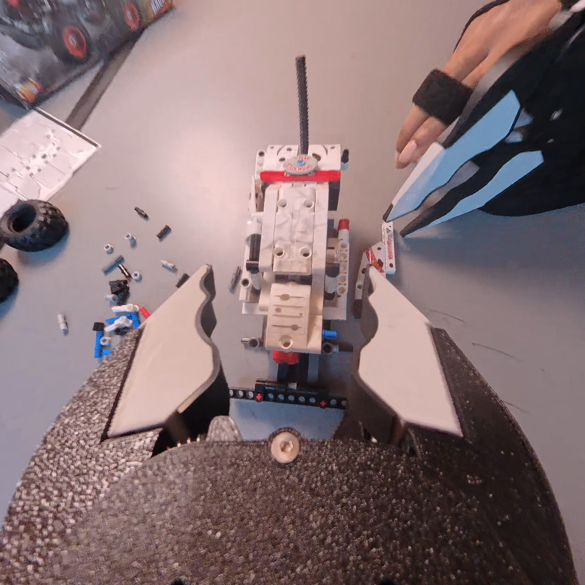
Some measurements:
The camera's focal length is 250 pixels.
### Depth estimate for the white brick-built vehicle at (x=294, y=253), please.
5.8 inches.

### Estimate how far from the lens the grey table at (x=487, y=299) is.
8.3 inches.

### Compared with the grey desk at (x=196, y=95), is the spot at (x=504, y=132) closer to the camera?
Yes.

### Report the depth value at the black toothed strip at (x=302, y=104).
6.2 inches.

